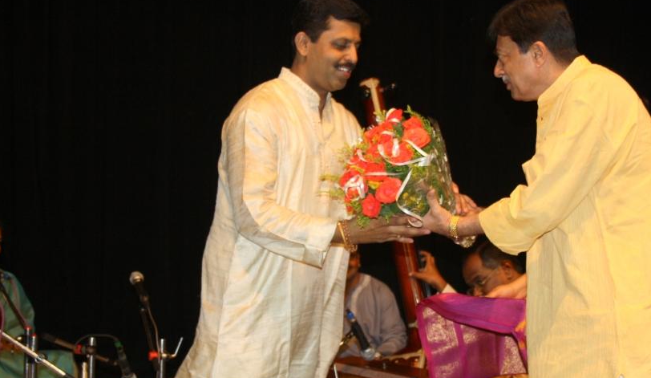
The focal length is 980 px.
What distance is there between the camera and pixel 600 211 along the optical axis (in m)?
2.48

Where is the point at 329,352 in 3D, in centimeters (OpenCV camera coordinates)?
(2, 58, 346)

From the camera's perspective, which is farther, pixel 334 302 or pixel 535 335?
pixel 334 302

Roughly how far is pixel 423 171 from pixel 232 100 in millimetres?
3800

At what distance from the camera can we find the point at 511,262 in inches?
207

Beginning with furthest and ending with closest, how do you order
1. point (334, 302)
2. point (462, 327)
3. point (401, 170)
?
point (462, 327) > point (334, 302) > point (401, 170)

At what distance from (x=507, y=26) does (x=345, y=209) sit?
916 mm

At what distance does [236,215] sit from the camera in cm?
318

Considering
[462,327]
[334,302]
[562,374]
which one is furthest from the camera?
[462,327]

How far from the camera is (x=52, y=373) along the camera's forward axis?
5.89 meters

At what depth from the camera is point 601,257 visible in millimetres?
2435

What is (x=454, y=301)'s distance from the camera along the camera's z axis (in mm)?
3794

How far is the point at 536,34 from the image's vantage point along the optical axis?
2.69 meters

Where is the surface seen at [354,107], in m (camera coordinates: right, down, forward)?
(0.20, -0.55, 6.66)

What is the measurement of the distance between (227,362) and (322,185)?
27.1 inches

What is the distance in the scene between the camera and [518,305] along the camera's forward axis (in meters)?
3.72

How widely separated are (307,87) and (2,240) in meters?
3.71

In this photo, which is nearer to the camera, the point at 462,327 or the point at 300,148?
the point at 300,148

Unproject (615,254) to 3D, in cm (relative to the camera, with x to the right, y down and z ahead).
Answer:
(72, 16, 243)

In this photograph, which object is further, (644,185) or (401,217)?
(401,217)

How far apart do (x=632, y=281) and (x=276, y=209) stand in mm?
1149

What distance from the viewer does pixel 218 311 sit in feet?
10.5

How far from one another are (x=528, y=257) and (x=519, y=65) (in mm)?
539
